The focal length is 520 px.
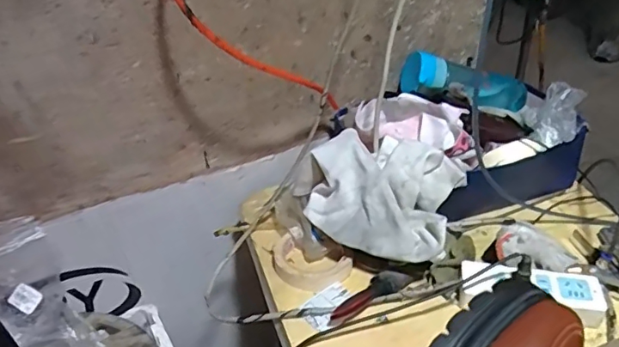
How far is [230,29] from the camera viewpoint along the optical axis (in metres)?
0.685

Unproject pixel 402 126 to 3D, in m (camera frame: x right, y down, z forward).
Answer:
(0.123, -0.062, 0.678)

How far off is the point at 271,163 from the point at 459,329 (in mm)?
521

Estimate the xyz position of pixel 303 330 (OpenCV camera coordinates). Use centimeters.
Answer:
(-0.6, 18.0, 59.1)

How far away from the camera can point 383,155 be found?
0.634 meters

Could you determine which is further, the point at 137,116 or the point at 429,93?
the point at 429,93

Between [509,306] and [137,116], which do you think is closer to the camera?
[509,306]

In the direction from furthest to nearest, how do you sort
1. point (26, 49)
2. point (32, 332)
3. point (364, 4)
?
point (364, 4) → point (32, 332) → point (26, 49)

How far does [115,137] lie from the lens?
27.20 inches

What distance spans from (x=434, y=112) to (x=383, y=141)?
101 millimetres

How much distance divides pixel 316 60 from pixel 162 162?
0.269m

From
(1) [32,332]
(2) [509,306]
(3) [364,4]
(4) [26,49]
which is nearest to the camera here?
(2) [509,306]

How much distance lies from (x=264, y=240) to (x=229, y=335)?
357 mm

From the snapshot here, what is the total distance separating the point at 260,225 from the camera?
72.4 centimetres

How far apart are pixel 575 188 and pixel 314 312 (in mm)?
456

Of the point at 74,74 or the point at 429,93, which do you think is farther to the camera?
the point at 429,93

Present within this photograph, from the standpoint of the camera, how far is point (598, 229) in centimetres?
70.5

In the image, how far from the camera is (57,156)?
2.187 ft

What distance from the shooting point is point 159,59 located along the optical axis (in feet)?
2.177

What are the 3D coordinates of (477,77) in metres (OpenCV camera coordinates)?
(0.263, -0.150, 0.807)

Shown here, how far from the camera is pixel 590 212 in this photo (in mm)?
740

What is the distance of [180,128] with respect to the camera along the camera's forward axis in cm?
72.6
